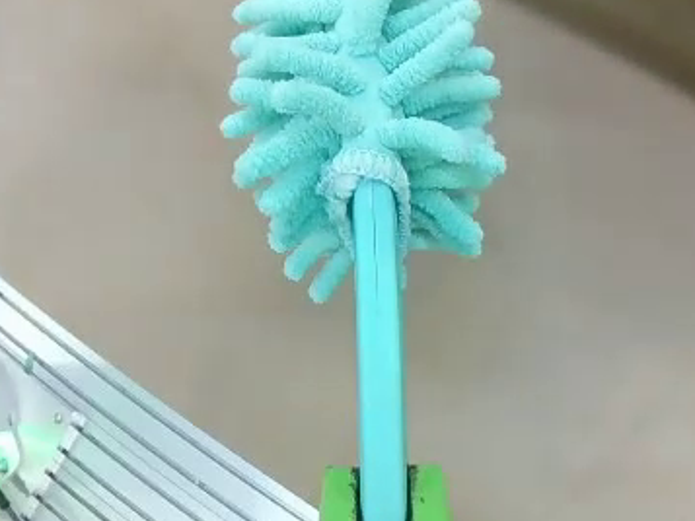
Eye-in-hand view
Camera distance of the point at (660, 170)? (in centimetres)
47.3 cm

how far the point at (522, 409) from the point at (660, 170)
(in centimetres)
19.7 cm

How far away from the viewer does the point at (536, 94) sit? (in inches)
20.0 in

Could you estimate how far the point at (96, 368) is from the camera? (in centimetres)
65.3 cm

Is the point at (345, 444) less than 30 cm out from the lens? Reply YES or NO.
NO

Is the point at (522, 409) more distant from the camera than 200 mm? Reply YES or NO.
YES

